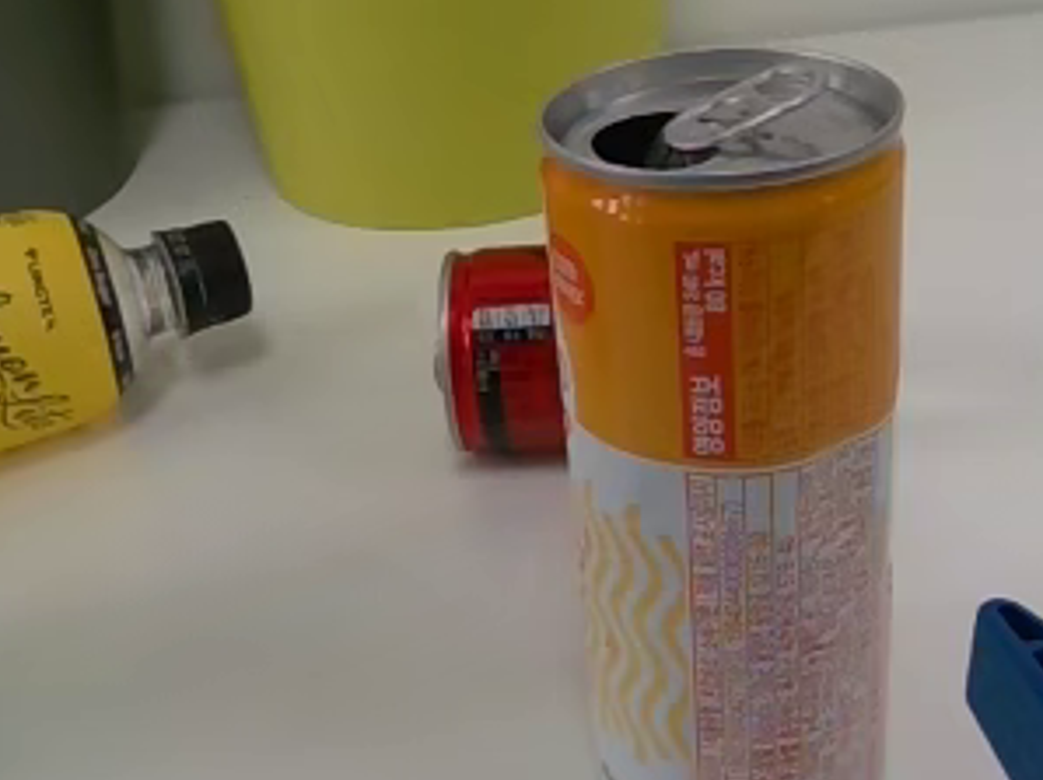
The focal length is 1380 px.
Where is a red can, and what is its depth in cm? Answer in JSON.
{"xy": [498, 376], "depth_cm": 33.2}
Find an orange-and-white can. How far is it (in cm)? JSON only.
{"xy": [726, 281], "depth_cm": 18.3}
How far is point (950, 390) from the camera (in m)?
0.365
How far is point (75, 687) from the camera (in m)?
0.300
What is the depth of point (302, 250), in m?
0.493
